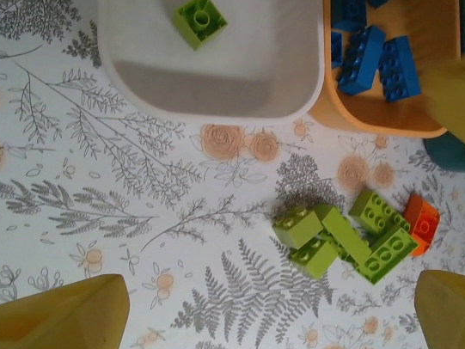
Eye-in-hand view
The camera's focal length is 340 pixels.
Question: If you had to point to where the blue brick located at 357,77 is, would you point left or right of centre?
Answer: right

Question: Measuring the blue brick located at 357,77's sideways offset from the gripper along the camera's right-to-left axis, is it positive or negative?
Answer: negative

